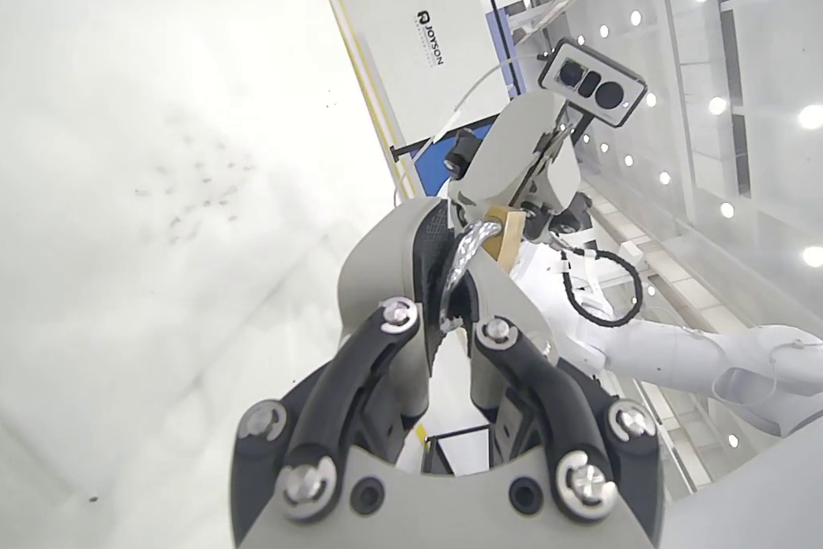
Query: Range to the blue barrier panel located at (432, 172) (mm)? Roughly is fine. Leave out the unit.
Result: 3257
